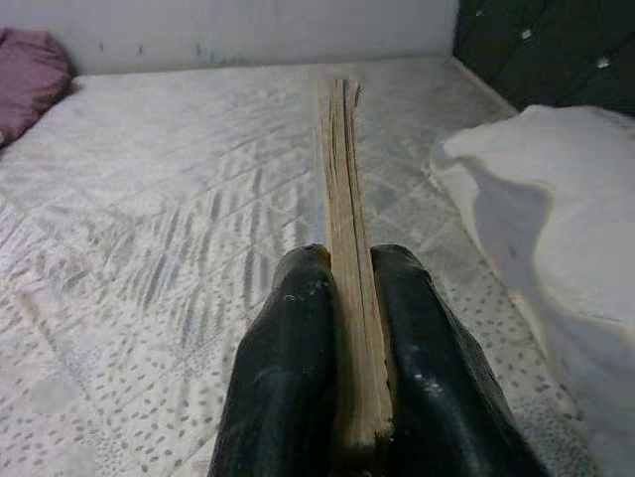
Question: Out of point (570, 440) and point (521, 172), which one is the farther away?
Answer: point (521, 172)

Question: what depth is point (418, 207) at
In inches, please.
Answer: around 28.4 in

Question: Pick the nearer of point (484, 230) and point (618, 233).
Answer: point (618, 233)

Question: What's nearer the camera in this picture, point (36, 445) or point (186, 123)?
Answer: point (36, 445)

